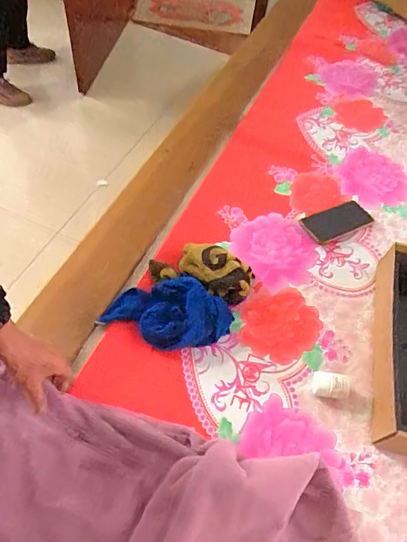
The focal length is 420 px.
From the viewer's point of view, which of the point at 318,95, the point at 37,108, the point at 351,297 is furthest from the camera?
the point at 37,108

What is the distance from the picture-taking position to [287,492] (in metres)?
0.538

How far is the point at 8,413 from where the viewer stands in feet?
1.925

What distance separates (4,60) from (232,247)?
1.577 meters

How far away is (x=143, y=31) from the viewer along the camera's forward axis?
2.184 meters

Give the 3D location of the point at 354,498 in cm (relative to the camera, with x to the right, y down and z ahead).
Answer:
(21.9, 33.0, 61.3)

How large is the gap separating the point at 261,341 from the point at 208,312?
10.8 cm

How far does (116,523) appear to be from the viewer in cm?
55.7

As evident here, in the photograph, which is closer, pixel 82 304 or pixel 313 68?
pixel 82 304

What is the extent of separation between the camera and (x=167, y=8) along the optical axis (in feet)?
7.696

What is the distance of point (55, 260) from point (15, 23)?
128.6 centimetres

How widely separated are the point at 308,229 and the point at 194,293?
0.299 meters

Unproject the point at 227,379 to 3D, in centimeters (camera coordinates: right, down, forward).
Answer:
(3.9, 17.8, 69.6)

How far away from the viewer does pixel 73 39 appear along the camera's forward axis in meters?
1.793

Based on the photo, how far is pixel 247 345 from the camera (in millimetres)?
732

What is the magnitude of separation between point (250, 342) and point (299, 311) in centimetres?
11.4

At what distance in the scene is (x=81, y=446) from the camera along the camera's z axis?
1.945 ft

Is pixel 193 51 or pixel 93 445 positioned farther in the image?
pixel 193 51

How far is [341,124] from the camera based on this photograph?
1062 millimetres

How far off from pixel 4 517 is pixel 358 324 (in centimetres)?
61.5

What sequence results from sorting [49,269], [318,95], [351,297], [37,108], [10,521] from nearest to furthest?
[10,521] < [351,297] < [318,95] < [49,269] < [37,108]

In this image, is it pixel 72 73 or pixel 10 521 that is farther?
pixel 72 73

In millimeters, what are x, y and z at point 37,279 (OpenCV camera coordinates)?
(-542, 28, 1388)
